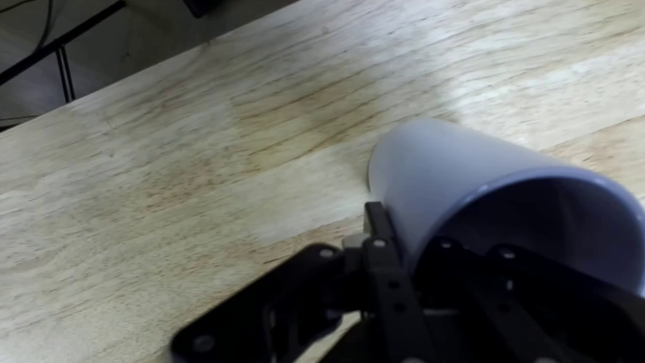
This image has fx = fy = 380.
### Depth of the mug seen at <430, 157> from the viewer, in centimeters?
15.5 cm

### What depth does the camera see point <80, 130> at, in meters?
0.250 m

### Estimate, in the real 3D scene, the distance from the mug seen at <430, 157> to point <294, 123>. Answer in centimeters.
11.1 cm

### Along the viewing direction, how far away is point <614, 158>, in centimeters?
24.1 cm

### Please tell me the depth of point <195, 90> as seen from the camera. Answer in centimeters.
23.9 cm

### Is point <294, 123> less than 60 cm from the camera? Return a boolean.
true

